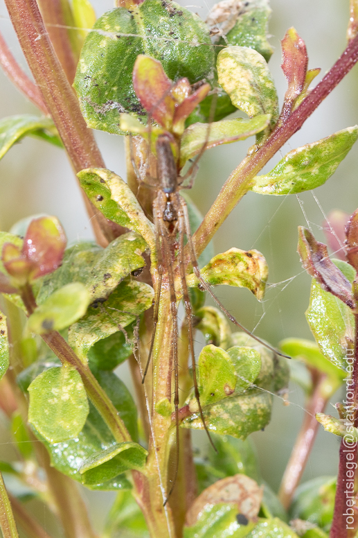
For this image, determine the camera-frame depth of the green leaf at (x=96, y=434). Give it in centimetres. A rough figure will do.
7 cm.

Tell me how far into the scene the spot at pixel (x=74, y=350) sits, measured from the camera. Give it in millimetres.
Close to 60 mm.

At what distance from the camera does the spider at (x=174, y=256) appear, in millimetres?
About 60 mm from the camera.

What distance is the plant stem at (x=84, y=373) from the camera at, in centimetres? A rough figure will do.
About 6 cm.

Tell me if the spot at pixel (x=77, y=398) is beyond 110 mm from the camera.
No.

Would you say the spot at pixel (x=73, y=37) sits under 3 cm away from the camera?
No.

